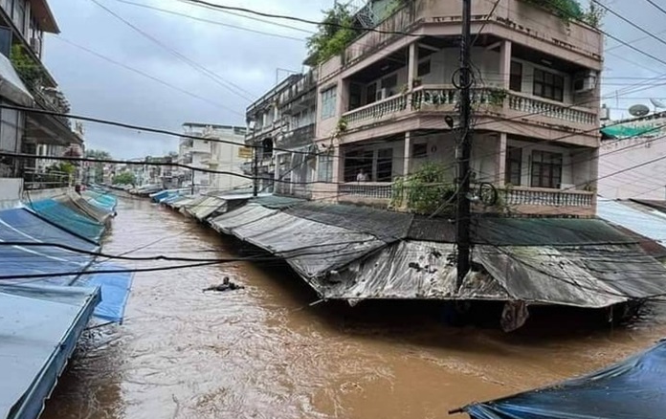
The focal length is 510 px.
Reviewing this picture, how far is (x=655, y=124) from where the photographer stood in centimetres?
3176

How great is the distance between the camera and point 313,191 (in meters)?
23.0

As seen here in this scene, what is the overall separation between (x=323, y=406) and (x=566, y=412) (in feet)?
15.4

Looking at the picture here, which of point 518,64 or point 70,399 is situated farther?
point 518,64

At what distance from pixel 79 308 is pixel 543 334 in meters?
9.87

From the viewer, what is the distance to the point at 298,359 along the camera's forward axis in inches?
404

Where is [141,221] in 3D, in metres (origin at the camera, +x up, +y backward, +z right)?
(-1.08, -42.94, -15.27)

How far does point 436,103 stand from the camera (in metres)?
14.5

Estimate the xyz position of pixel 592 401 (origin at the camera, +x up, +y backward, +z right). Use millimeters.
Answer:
(-1781, -4349, 2414)

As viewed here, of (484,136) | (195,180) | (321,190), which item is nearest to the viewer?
(484,136)

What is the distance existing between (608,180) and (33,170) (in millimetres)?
30130

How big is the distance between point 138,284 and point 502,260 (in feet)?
40.6

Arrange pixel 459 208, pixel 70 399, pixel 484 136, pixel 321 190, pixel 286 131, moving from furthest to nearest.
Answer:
pixel 286 131 > pixel 321 190 > pixel 484 136 > pixel 459 208 > pixel 70 399

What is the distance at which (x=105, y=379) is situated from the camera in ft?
29.4

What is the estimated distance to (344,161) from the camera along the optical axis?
2140cm

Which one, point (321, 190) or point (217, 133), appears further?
point (217, 133)

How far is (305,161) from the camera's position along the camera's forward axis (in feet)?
83.1

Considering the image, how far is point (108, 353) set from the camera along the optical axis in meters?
10.3

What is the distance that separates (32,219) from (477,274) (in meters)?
12.2

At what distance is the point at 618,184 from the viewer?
3011cm

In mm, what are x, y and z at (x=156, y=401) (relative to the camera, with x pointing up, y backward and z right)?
(-3014, -8082, -2734)

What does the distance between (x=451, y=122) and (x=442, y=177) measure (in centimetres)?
170
